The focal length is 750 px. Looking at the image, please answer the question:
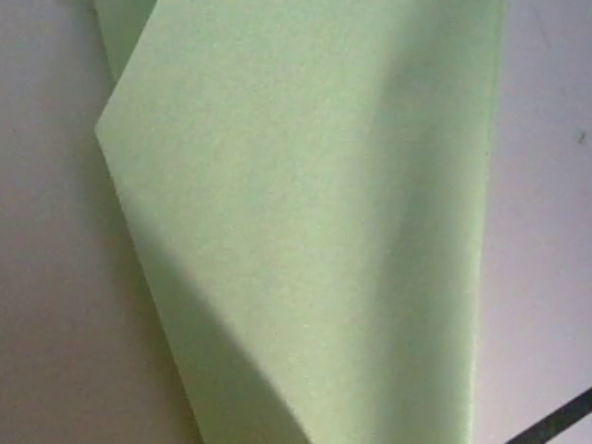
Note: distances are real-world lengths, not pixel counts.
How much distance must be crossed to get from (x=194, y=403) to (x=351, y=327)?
0.068ft

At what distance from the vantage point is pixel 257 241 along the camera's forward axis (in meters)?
0.083

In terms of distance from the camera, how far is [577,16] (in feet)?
0.376

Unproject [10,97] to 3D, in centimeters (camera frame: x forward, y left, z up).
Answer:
(7.2, 2.6, 1.1)

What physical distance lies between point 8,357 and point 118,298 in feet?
0.038

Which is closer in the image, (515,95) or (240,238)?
(240,238)

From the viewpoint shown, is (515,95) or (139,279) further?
(515,95)

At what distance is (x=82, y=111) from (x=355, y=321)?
38mm

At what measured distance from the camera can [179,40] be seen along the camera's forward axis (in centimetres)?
7.9

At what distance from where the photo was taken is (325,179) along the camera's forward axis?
87mm

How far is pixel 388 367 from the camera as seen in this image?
3.60 inches

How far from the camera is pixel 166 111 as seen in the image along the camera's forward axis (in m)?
0.078

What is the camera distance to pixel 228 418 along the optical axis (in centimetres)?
8.1

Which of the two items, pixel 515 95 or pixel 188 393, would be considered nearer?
pixel 188 393

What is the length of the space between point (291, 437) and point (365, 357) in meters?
0.013

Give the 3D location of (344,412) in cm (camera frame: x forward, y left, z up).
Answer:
(8.8, -0.6, -2.3)

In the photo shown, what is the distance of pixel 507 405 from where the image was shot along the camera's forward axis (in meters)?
0.105

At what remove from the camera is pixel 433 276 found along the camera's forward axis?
9.5cm

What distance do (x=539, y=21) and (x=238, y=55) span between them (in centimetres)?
5.1

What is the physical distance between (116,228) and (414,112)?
40 mm

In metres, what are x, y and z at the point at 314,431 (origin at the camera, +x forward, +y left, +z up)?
(0.086, -0.002, -0.024)
